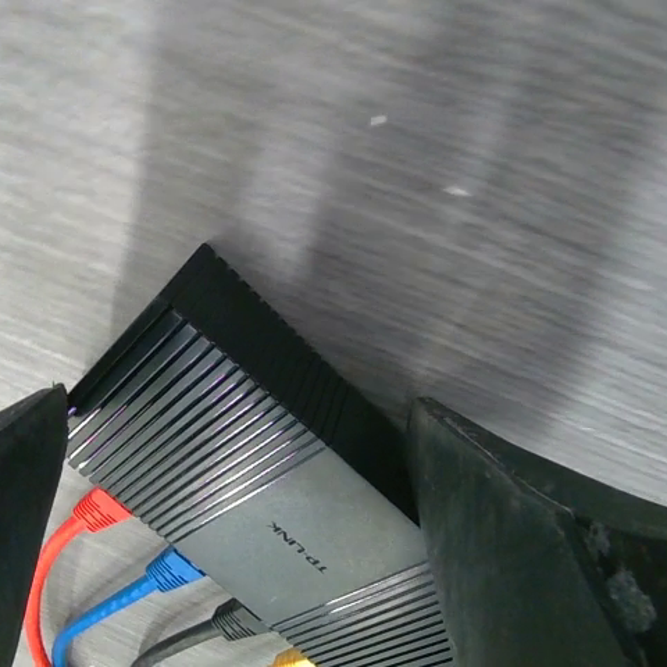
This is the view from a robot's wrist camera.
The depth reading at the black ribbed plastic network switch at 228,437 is 14.2 centimetres.
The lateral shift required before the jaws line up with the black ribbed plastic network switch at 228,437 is 0.1 centimetres left.
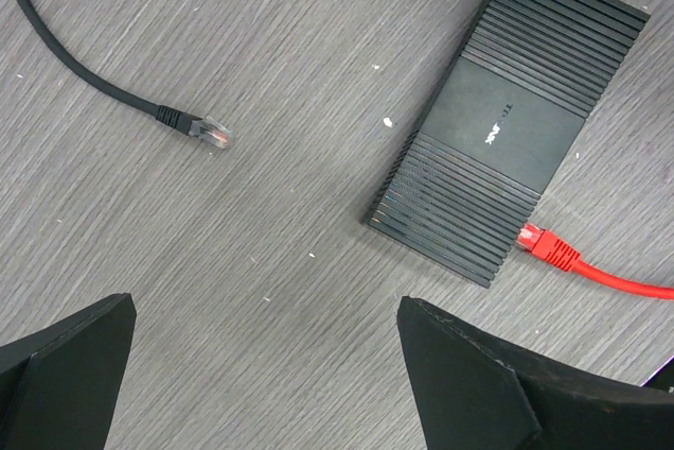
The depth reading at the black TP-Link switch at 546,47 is 20.5 centimetres.
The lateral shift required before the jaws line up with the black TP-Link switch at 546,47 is 12.7 centimetres right.
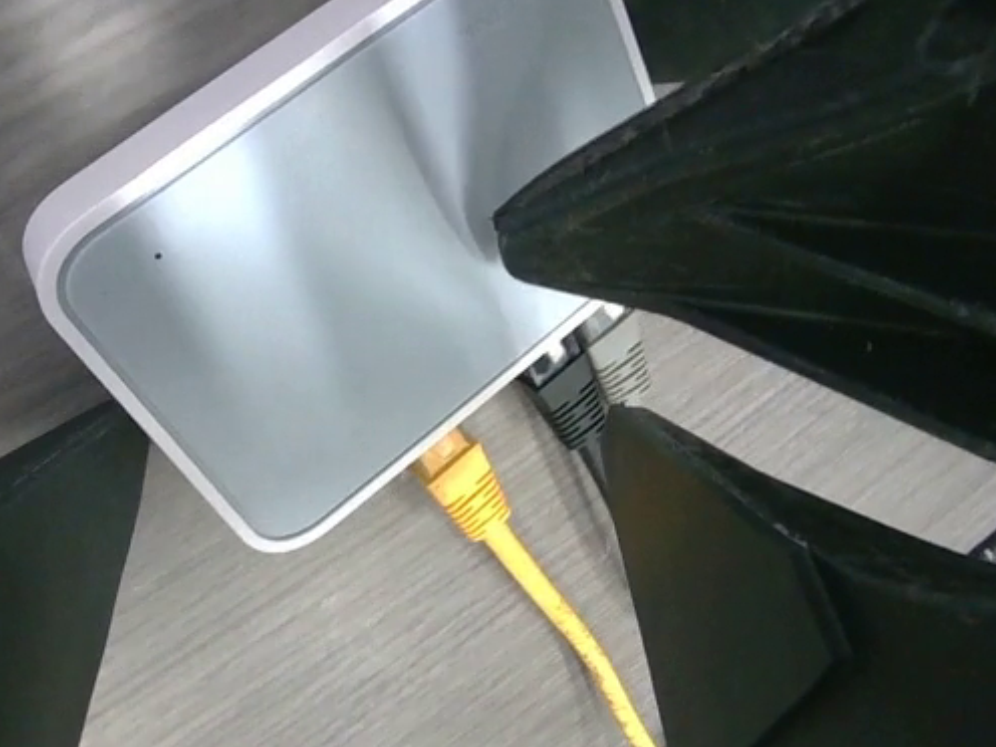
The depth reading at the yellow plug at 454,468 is 18.0 centimetres.
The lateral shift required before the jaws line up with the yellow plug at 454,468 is 1.7 centimetres right.
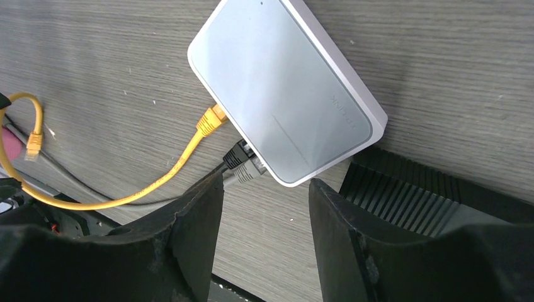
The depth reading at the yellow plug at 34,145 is 33.5 centimetres.
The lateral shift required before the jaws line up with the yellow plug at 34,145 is 28.9 centimetres left.
